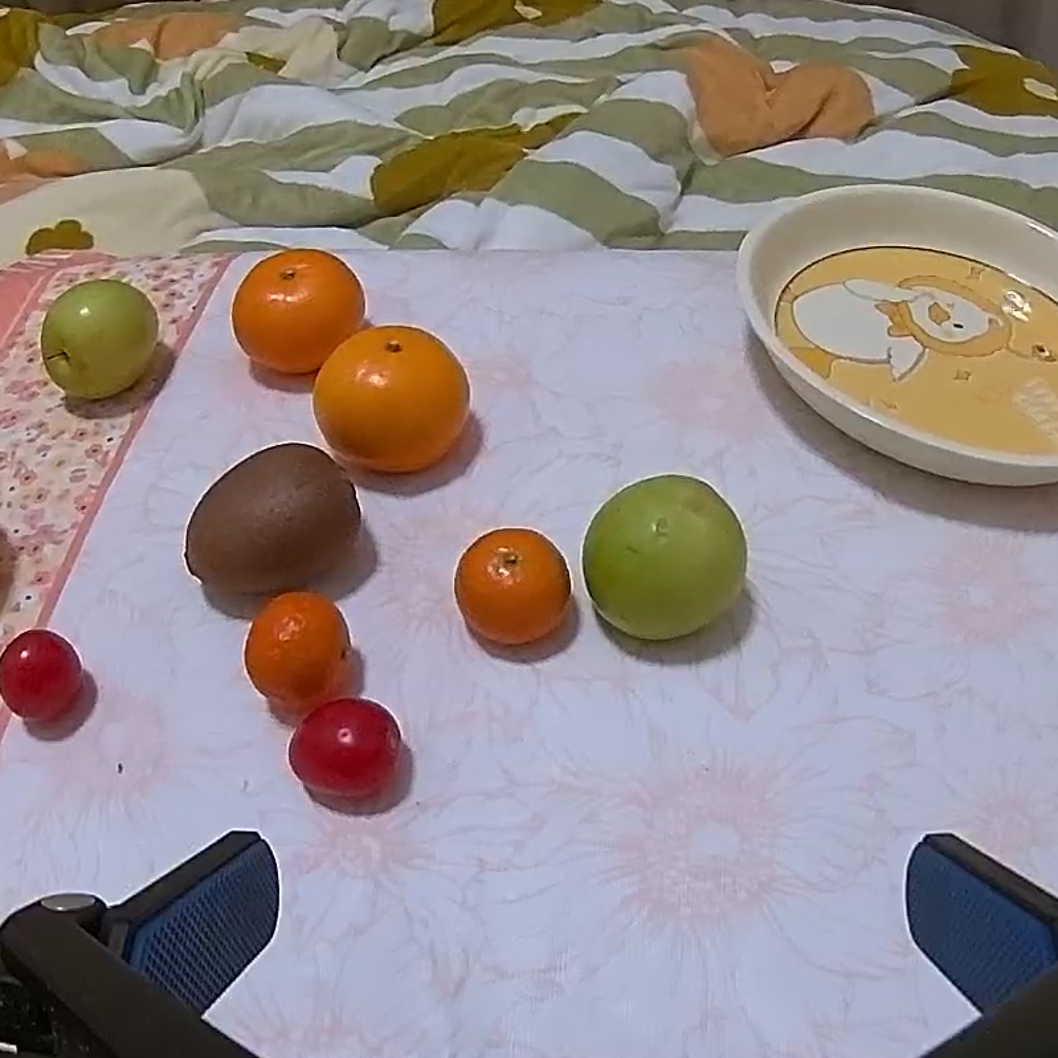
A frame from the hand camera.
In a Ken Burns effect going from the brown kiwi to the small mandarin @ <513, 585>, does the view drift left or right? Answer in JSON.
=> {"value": "right"}
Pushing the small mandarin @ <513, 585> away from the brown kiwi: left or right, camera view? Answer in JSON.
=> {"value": "right"}
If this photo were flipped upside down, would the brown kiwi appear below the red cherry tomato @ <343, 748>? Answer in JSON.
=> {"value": "yes"}
